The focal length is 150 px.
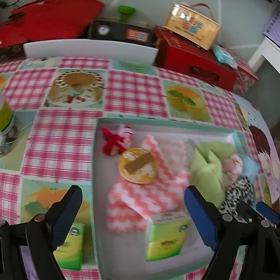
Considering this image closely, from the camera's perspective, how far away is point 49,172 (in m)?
0.180

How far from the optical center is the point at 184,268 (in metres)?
0.153

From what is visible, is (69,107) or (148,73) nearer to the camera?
(69,107)

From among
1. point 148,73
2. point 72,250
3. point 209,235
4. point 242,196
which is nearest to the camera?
point 209,235

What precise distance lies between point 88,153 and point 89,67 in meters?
0.214

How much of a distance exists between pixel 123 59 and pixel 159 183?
352 millimetres

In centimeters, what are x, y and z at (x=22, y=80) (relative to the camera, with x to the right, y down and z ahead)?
(-26.5, -14.2, 24.0)

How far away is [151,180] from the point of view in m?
0.182

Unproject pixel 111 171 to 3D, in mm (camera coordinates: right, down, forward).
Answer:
(-40, 44, 201)

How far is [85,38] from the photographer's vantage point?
32.1 cm

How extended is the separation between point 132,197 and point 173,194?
0.050 metres

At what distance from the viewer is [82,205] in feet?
0.560

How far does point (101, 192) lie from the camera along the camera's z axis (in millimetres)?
184

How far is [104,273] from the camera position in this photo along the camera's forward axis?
0.410 ft

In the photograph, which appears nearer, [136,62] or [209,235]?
[209,235]

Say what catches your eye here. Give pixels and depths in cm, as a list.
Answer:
- yellow round puff (137, 166): 18.4 cm
- green tissue pack (167, 238): 13.7 cm
- red plush toy (113, 141): 20.6 cm
- pink-and-white wavy cloth (145, 199): 16.2 cm

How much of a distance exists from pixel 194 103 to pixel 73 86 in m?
0.272

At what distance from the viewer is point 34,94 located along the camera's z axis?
9.25 inches
